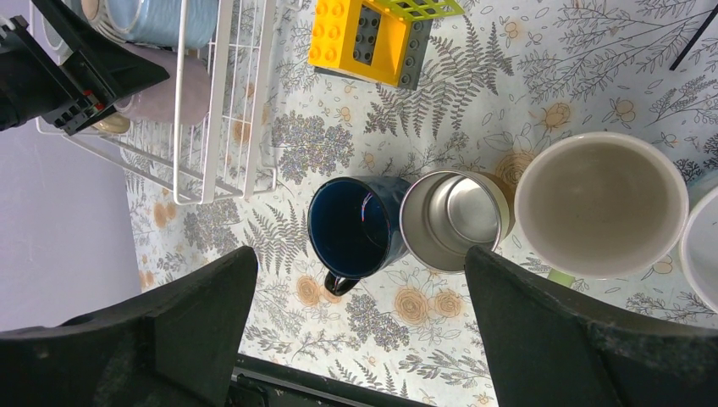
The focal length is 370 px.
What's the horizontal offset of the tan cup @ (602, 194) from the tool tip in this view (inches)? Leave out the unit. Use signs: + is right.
7.1
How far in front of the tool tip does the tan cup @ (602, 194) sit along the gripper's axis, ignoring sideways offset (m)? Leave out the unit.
0.101
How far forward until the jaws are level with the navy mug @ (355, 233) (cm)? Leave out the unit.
14.6
